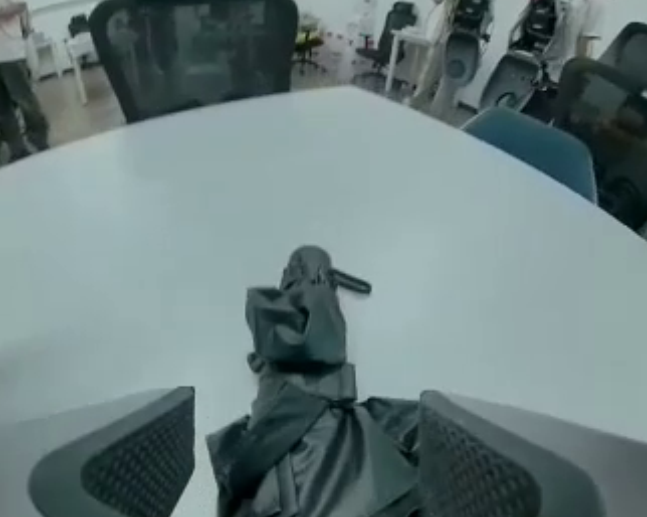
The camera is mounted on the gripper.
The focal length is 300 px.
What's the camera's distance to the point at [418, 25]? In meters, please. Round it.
~3.11 m

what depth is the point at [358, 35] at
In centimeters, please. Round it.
~345 cm

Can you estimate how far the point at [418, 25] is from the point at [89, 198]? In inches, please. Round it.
~165 in

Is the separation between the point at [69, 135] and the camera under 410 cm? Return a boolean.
true

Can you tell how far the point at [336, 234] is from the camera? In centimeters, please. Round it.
~36 cm

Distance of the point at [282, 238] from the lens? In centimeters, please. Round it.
~35 cm

